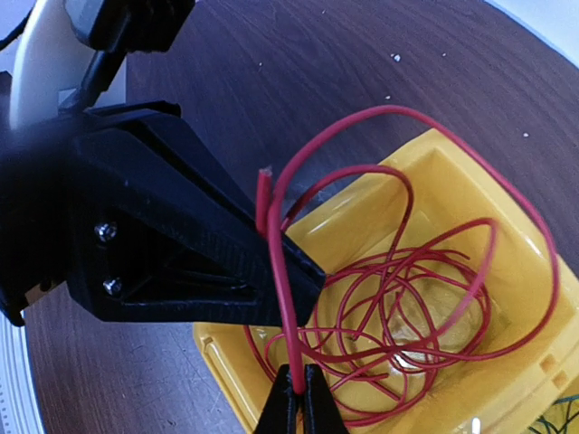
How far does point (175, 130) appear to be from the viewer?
0.315ft

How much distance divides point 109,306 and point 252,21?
1.268 ft

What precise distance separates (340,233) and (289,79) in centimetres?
19.8

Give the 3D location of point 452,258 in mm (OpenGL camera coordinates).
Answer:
(99, -27, -173)

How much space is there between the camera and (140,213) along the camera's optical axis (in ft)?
0.235

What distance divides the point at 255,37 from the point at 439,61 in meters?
0.215

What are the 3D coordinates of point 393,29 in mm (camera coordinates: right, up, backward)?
(107, 199, -276)

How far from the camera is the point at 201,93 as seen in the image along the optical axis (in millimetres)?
312

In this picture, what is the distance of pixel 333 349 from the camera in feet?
0.585

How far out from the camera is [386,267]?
0.179 meters

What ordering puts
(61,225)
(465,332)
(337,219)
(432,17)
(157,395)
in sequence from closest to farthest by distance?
(61,225) < (337,219) < (465,332) < (157,395) < (432,17)

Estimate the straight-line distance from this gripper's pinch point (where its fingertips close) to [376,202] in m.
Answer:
0.086

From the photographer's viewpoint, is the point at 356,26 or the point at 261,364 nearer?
the point at 261,364

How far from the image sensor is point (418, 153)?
0.132 meters

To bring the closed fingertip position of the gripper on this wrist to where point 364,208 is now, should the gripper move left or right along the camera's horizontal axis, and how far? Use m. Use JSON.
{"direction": "right", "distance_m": 0.031}

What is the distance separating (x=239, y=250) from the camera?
77mm

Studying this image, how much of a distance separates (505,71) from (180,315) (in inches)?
12.56

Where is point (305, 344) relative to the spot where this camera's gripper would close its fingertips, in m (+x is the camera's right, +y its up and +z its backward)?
(0.005, -0.026, -0.088)

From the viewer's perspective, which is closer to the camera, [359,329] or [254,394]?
[254,394]

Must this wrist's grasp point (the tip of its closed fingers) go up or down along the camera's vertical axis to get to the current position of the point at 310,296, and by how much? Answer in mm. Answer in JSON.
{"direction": "up", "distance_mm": 32}

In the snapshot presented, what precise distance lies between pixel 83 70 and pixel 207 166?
57 millimetres

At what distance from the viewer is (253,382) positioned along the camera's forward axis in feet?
0.502

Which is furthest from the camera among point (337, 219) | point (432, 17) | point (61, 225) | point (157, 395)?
point (432, 17)

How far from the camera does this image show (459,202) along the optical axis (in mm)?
136

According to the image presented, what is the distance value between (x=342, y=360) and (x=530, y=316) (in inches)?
4.28

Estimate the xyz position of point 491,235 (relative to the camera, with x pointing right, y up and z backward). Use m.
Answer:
(0.093, -0.010, -0.124)

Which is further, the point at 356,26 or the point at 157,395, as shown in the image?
the point at 356,26
